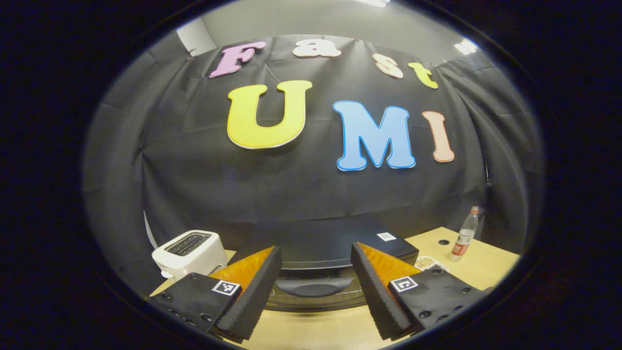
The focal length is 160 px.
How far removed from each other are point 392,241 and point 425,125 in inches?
27.31

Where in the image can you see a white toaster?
[189,253]

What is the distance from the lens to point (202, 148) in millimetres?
500

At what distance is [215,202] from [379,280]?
61.2 cm

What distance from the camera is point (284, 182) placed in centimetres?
54.6

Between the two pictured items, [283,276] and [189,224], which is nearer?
[283,276]

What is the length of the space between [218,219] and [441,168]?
106.5cm

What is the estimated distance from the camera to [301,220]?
549mm

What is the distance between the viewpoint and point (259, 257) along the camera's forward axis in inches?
4.62

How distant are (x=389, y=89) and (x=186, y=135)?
3.255 ft

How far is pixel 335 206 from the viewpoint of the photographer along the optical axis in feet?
1.826

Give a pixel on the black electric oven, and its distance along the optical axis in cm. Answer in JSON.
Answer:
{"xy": [330, 262], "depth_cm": 22.3}

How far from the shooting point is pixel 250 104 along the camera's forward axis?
0.533m

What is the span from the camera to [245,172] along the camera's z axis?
52.9cm

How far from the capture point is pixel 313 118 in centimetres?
55.8

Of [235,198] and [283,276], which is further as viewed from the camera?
[235,198]

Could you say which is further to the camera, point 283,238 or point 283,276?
point 283,238

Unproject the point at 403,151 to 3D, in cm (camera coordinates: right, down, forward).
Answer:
(39.6, -12.7, 57.4)

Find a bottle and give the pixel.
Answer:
(465,235)

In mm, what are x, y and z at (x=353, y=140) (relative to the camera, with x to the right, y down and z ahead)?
(162, -163, 566)
